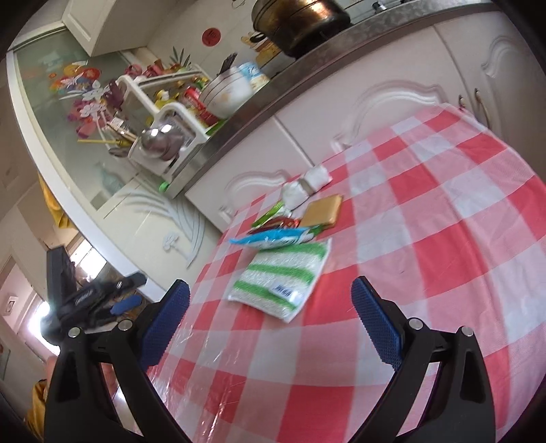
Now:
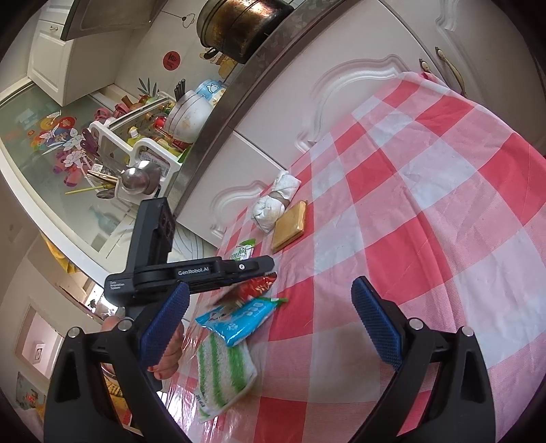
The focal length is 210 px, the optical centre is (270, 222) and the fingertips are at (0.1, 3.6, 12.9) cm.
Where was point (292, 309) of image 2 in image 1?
[333, 294]
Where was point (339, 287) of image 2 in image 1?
[388, 275]
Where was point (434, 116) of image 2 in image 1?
[473, 147]
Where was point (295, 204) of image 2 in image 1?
[328, 198]
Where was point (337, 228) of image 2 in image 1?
[381, 223]
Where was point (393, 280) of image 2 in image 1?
[440, 270]
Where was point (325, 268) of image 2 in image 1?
[371, 257]
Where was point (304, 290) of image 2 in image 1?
[347, 276]
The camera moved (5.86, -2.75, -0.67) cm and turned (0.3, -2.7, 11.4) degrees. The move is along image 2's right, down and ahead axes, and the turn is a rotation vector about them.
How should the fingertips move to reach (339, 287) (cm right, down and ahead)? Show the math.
In image 1: (388, 275)
Lens distortion: too large to triangulate
Depth ≈ 15.4 cm
Right of the camera ≈ 5.5 cm
Down from the camera ≈ 5.2 cm
From the fingertips = (right, down, depth) - fingertips = (5.5, 5.2, 15.4) - (0.1, 3.6, 12.9) = (5.4, 1.6, 2.5) cm
If I closed now, would that point be between the fingertips? no
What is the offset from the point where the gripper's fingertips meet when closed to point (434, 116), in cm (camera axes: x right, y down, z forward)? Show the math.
In image 1: (473, 147)
Lens distortion: too large to triangulate
Depth ≈ 14.2 cm
Right of the camera ≈ 16.7 cm
Down from the camera ≈ -10.8 cm
From the fingertips = (right, down, depth) - fingertips = (16.7, -10.8, 14.2) - (0.1, 3.6, 12.9) = (16.6, -14.4, 1.3) cm
If I closed now, would that point be between the fingertips? no
